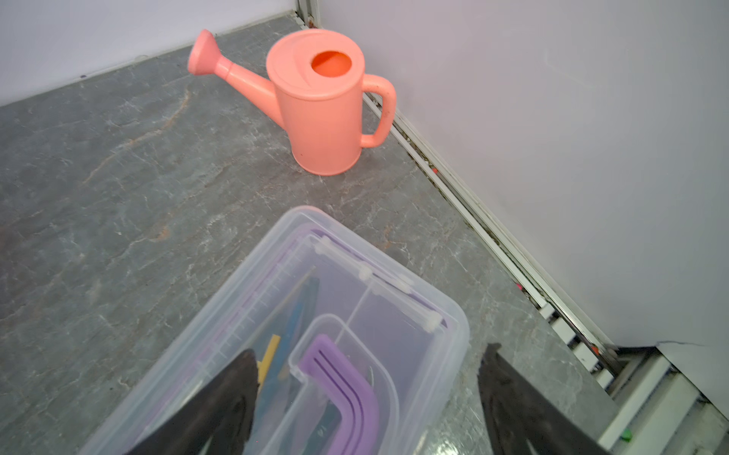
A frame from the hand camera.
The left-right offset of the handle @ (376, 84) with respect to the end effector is 0.9 cm to the right.
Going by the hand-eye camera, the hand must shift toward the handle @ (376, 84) up.
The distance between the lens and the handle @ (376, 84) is 26.1 cm.
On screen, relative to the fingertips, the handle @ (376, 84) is higher.
